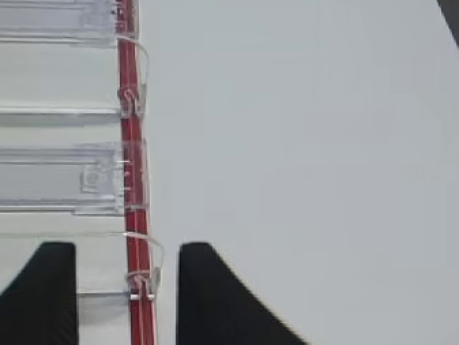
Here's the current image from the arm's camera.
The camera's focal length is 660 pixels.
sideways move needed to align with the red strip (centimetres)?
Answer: Right: 0.7 centimetres
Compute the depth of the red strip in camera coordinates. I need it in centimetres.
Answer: 29.1 centimetres
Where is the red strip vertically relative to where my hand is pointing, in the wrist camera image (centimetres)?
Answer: Down: 12.1 centimetres
